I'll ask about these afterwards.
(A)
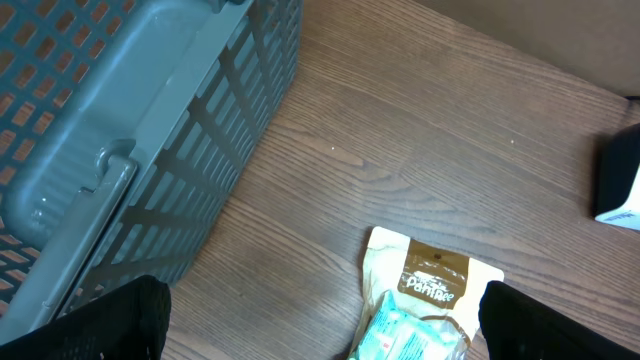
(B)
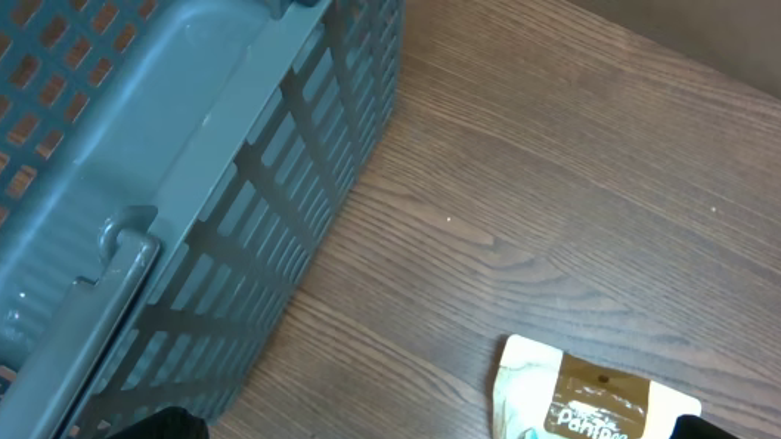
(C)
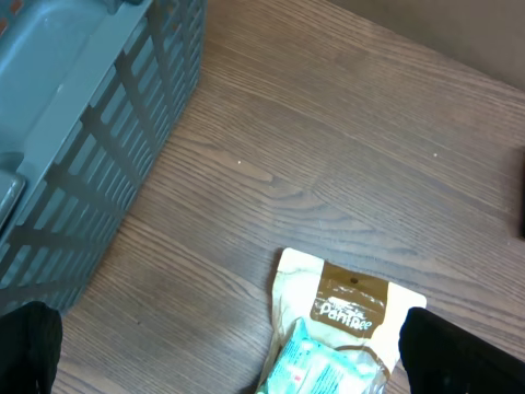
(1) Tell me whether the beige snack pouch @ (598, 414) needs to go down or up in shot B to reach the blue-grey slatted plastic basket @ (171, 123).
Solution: Up
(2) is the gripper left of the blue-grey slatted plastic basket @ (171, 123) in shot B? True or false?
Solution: False
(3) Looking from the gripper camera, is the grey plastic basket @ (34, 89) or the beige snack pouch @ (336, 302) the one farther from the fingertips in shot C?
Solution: The grey plastic basket
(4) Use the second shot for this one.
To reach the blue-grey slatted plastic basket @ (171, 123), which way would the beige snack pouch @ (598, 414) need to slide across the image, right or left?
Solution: Left
